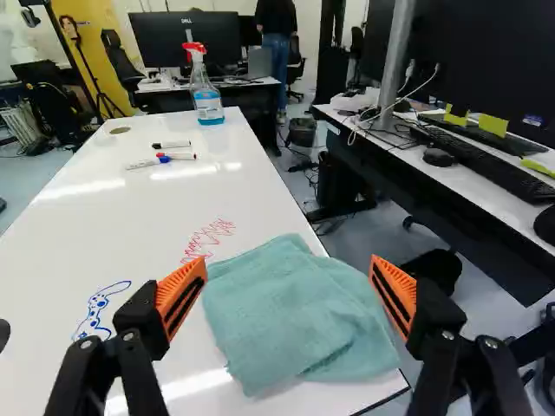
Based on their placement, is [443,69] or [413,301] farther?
[443,69]

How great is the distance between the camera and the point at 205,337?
0.253 metres

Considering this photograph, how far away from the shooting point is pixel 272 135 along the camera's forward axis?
7.907 ft

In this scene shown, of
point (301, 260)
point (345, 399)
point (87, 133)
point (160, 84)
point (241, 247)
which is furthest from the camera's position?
point (87, 133)

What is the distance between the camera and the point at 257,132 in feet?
7.898

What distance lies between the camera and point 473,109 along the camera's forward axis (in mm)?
545

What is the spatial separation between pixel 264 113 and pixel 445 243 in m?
1.995

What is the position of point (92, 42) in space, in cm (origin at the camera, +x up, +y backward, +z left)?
(247.0, -278.0, 273.9)

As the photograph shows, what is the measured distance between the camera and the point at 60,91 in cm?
237.6

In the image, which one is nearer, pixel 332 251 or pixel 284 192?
pixel 284 192

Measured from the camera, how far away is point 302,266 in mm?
301

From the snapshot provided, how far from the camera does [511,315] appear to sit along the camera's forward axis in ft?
3.399

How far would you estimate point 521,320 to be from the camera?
3.329 feet

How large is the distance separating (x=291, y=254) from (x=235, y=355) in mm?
150

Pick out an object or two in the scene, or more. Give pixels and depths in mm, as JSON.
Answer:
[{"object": "black monitor", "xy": [166, 42], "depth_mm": 1538}, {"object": "green towel", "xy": [295, 313], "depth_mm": 250}, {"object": "spray bottle", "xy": [209, 104], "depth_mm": 814}, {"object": "keyboard", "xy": [490, 161], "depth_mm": 559}, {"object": "desk", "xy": [347, 124], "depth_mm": 857}, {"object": "white table", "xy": [166, 212], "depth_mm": 434}]

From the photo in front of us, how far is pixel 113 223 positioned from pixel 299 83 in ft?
17.725

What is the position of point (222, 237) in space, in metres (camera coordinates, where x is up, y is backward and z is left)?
(-0.037, -0.385, 0.118)

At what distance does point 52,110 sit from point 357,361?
3.980 metres
